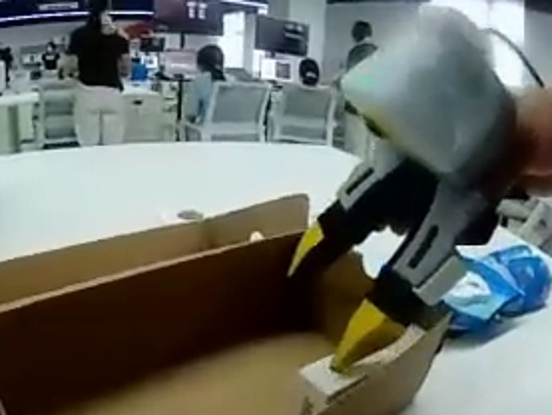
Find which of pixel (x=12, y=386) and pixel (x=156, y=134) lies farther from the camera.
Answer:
Pixel (x=156, y=134).
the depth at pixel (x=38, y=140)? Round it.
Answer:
276 cm.
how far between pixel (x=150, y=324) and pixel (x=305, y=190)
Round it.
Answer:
58 cm.
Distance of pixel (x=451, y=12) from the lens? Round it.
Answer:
18 cm.
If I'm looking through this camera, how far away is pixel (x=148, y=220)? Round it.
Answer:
59 cm.
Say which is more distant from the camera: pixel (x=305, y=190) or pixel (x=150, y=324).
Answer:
Pixel (x=305, y=190).
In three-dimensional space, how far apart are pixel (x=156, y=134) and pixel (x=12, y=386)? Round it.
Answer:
298 cm.
